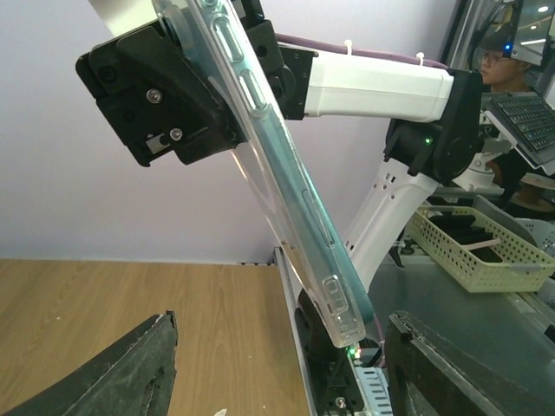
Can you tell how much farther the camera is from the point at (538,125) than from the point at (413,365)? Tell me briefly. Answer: 54.3 cm more distance.
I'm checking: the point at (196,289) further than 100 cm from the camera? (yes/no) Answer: No.
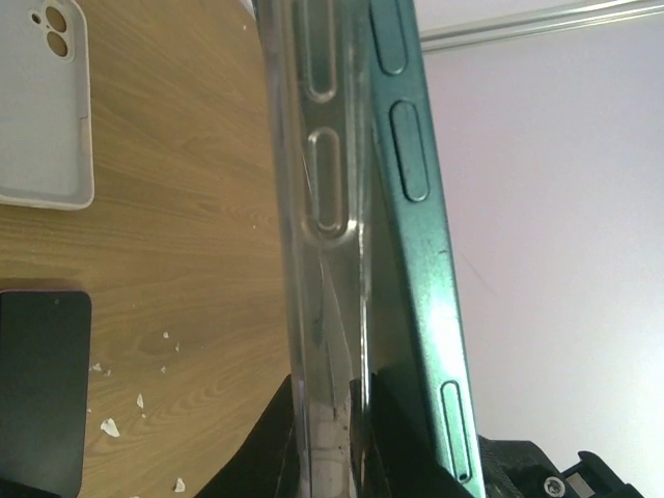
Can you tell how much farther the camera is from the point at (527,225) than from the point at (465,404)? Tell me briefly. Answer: 61.0 cm more distance.
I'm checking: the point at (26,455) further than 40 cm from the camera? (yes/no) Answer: No.
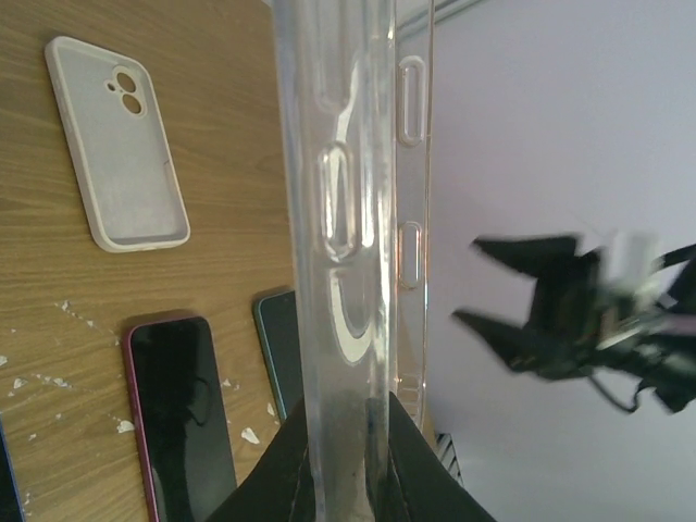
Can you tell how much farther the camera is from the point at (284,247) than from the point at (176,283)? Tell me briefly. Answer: 13.6 cm more distance.
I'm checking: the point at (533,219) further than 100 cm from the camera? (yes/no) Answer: No.
